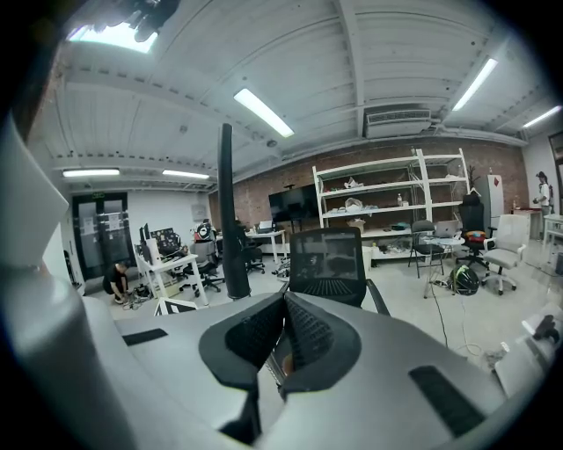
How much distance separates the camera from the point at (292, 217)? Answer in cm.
322.3 centimetres.

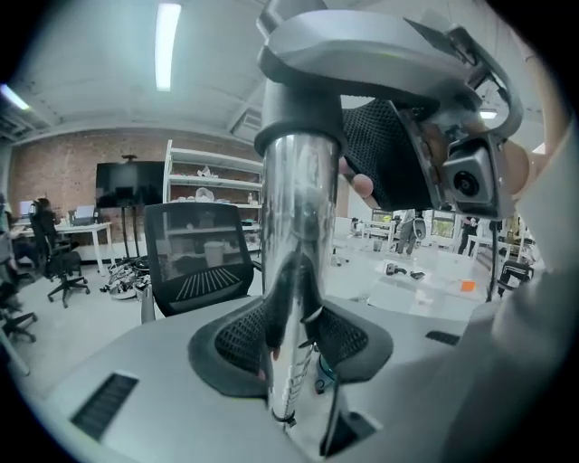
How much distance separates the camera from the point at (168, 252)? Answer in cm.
48.5 centimetres.

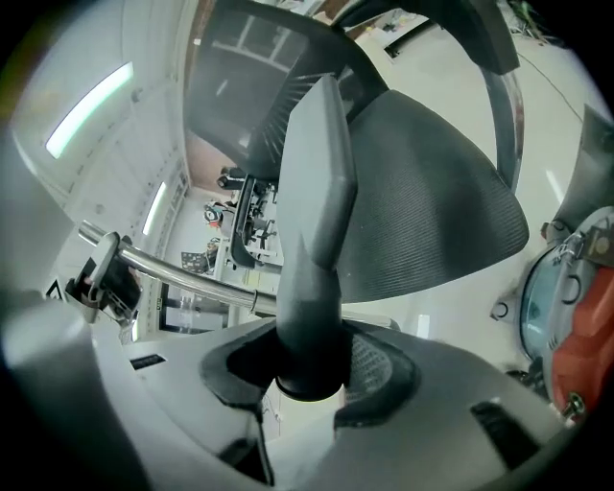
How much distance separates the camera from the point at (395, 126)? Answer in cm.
21.3 centimetres.

